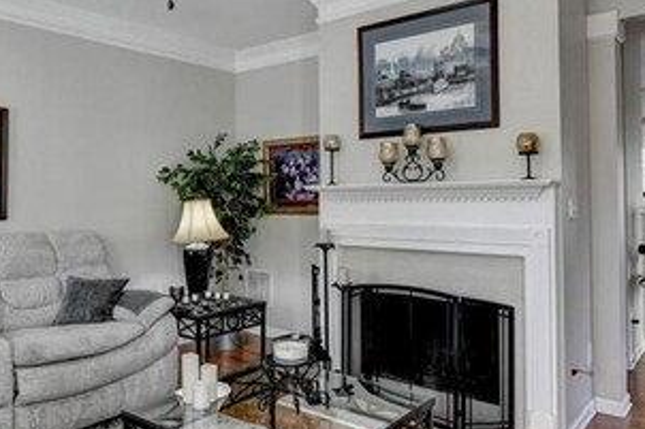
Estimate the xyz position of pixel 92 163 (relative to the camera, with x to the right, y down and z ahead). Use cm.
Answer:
(-171, -38, 421)

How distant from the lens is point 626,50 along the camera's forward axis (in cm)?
423

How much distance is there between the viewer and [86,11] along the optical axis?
4.03m

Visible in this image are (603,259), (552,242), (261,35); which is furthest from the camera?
(261,35)

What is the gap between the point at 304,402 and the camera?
2.56m

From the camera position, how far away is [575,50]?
10.9 feet

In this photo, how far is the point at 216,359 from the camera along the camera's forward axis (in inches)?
179

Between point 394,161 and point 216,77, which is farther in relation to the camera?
point 216,77

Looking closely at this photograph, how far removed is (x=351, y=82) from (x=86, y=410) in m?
2.48

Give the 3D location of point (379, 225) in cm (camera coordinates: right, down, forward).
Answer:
(34, 6, 365)

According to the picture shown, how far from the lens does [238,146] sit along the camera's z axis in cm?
509

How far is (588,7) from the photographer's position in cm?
351

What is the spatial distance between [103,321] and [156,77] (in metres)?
2.12

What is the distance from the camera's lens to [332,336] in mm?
3870

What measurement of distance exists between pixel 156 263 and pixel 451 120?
2603mm

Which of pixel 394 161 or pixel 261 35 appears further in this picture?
pixel 261 35

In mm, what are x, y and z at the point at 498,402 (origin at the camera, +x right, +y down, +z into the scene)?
(941, 1012, 3277)

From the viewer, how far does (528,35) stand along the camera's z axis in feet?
10.1

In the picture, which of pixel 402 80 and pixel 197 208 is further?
pixel 197 208

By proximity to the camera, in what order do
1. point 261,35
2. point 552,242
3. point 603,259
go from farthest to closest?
point 261,35, point 603,259, point 552,242

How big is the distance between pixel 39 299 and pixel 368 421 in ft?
7.48

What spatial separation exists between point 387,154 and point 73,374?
209 centimetres

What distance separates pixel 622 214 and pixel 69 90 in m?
3.72
